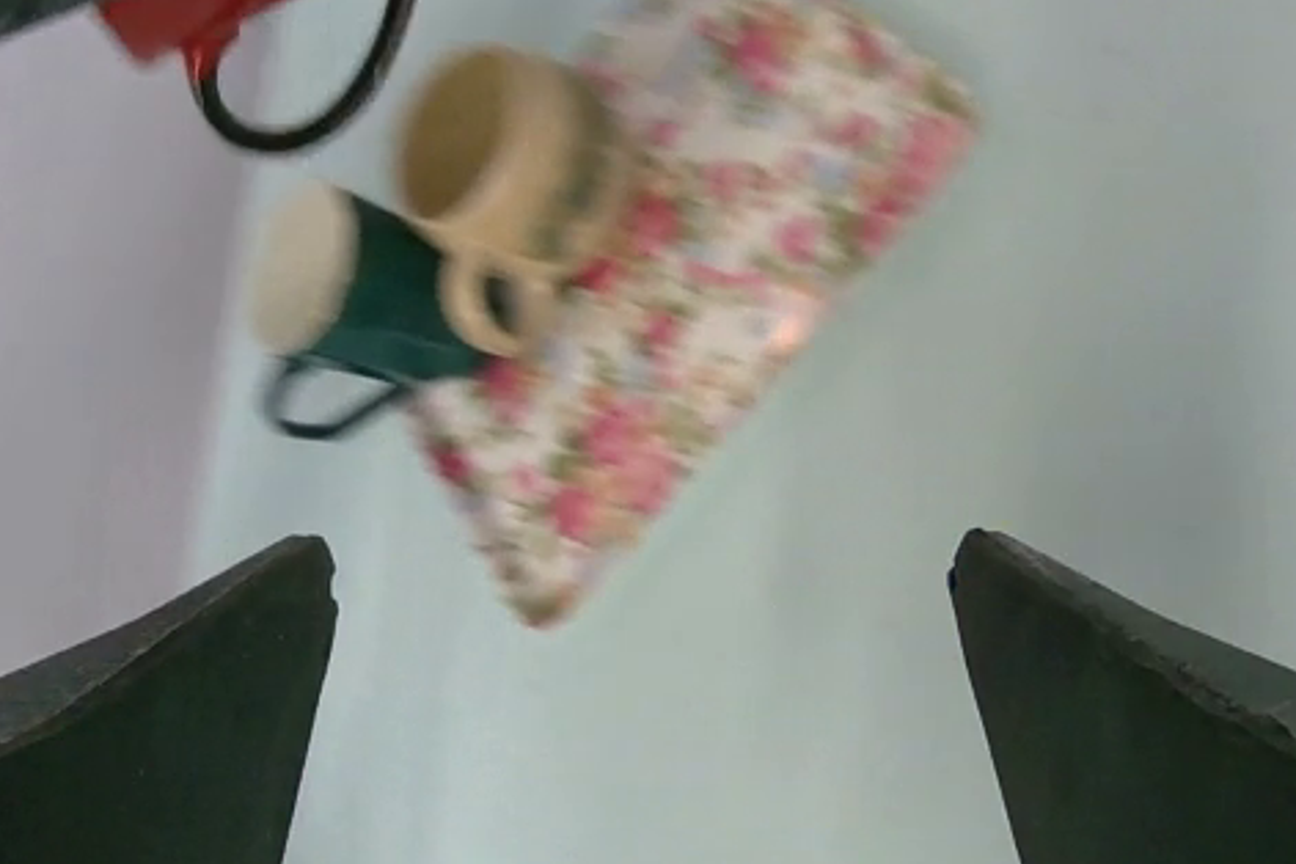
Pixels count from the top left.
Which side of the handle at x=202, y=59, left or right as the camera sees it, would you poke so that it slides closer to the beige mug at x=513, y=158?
left

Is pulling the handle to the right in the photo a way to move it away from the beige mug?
no

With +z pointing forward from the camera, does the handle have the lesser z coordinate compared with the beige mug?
yes

